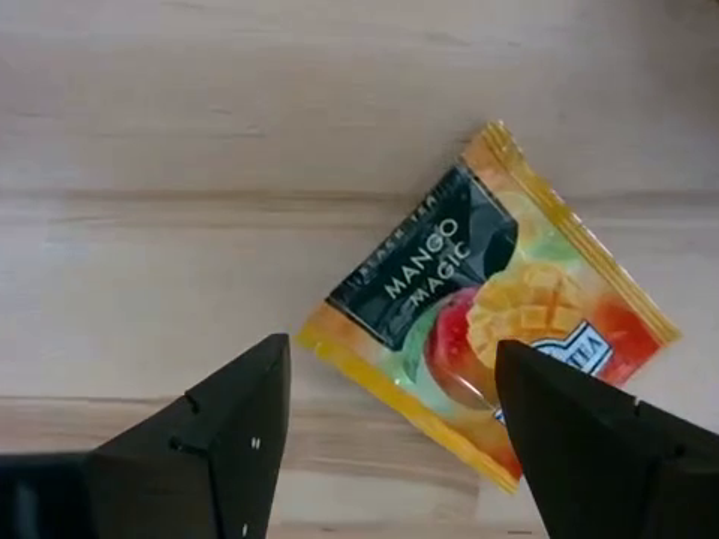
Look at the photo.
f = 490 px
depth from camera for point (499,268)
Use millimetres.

around 117mm

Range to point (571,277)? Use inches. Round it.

around 5in

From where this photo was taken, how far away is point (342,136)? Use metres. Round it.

around 0.11m

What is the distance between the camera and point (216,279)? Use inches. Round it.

around 5in

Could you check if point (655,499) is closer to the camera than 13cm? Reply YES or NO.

YES

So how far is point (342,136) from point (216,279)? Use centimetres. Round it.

around 5cm

